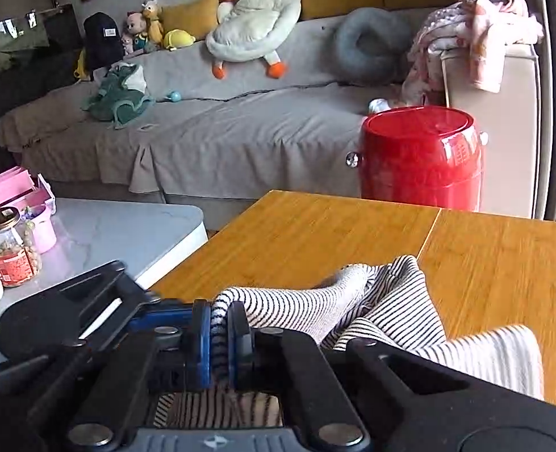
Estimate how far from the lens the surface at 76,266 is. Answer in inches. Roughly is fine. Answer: I'd estimate 33 in.
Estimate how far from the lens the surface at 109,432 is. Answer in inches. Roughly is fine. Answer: I'd estimate 2 in.
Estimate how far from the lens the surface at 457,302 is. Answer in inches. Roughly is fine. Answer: I'd estimate 15 in.
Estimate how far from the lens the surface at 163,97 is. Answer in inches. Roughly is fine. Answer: I'd estimate 85 in.
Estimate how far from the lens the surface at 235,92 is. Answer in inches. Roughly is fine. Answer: I'd estimate 77 in.
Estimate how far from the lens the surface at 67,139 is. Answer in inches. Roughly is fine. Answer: I'd estimate 76 in.
